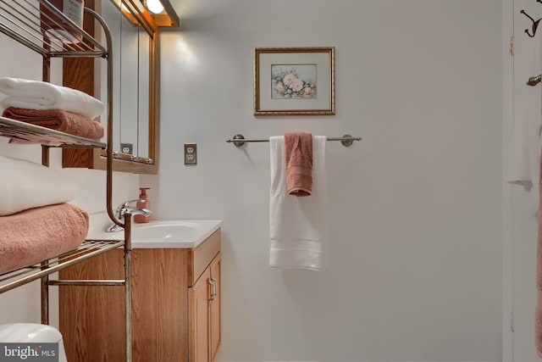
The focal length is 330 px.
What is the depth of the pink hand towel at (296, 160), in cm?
170.7
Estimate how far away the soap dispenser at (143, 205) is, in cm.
175.2
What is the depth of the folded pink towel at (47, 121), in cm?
75.3
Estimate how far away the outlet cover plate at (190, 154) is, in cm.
188.8
